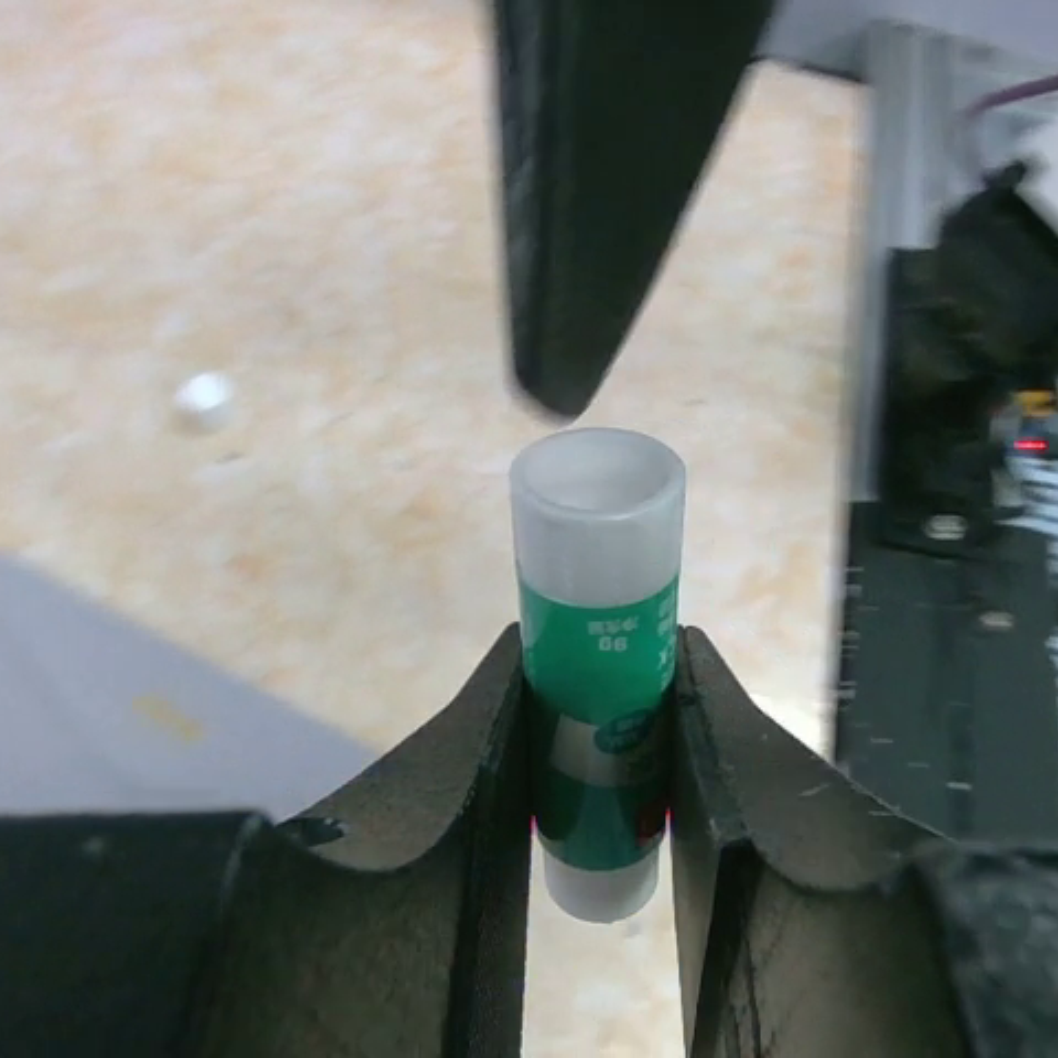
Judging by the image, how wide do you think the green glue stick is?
1.8 centimetres
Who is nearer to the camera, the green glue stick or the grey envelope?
The green glue stick
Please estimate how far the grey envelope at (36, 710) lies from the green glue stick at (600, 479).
37.8 centimetres
